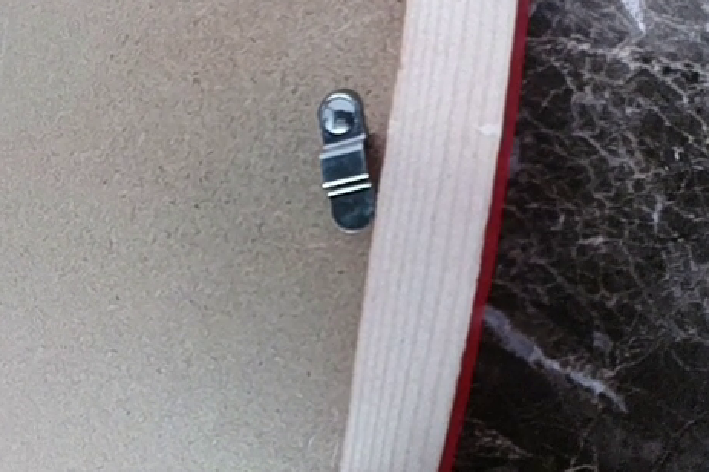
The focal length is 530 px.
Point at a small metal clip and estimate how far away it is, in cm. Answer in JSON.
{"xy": [348, 184], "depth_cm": 9.1}
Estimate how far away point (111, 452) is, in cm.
11.9
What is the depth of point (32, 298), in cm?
12.1
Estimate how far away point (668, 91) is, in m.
0.075
